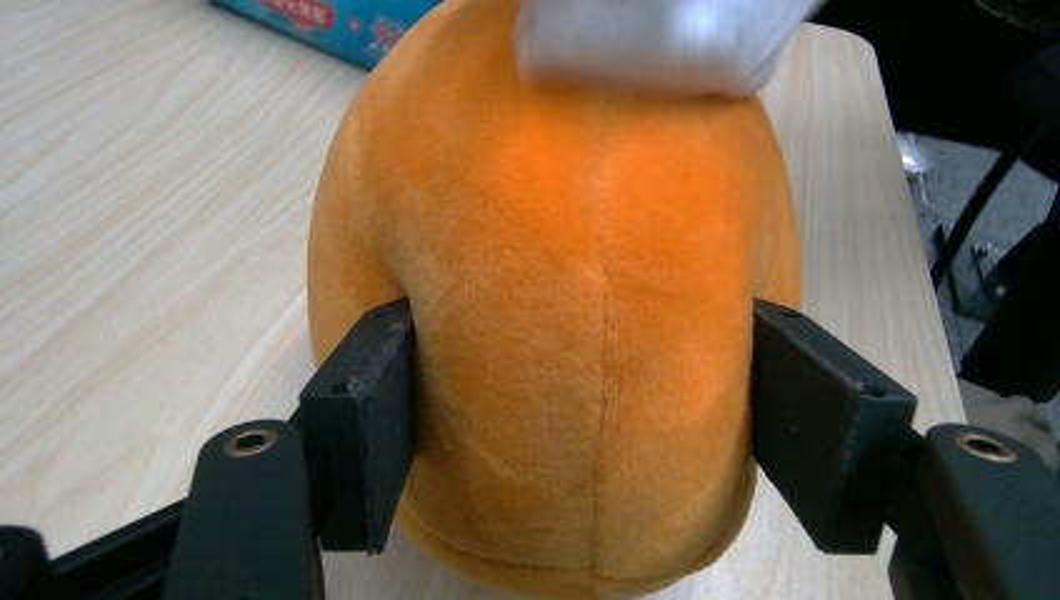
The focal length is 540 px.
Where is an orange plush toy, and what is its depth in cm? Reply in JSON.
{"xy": [568, 213], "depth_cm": 7.3}
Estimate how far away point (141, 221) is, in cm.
20.8
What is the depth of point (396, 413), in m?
0.077
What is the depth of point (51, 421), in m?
0.155
